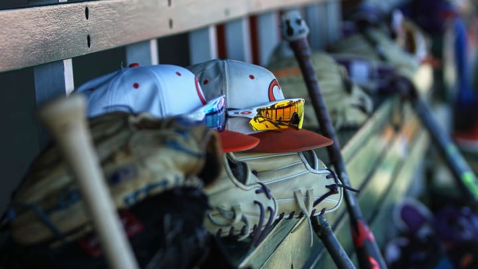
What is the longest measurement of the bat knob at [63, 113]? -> 0.05 meters
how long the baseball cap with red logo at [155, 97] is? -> 0.25 meters
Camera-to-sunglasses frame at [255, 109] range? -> 1.47 meters
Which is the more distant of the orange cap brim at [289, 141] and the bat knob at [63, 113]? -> The orange cap brim
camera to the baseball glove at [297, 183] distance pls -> 1.48 meters
